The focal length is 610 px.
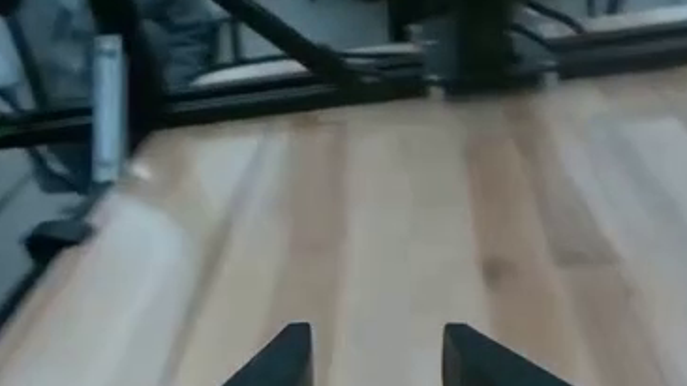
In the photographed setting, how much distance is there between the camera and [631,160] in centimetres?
45.3

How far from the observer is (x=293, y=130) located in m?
0.590

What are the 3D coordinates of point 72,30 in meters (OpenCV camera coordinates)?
(-0.577, -0.344, 1.296)

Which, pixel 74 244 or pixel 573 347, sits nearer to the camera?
pixel 573 347

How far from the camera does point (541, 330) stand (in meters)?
0.320

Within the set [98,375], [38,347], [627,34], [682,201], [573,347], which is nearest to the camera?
[573,347]

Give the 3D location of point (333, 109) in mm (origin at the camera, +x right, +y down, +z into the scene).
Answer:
(-11, -83, 620)

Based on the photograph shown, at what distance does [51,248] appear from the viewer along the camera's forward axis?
0.467 meters

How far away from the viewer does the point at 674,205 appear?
0.398 m

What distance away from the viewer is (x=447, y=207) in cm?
43.6

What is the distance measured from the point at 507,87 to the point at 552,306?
30.8 cm

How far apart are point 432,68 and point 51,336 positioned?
0.412 meters

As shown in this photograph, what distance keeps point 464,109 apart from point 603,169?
0.157 m

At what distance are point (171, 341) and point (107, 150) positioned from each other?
276mm

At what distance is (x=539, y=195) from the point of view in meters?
0.430

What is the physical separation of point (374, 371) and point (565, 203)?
0.192 m

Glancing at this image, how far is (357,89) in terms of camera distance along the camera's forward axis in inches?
24.18

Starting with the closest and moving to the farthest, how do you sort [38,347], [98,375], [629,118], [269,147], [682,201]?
[98,375]
[38,347]
[682,201]
[629,118]
[269,147]

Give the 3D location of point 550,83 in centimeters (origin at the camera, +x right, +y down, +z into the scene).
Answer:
(19.2, -10.1, 58.4)

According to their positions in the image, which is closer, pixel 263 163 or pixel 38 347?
pixel 38 347

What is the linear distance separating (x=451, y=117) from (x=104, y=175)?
1.057 ft

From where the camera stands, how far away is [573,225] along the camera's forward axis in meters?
0.394

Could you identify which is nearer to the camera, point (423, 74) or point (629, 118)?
point (629, 118)
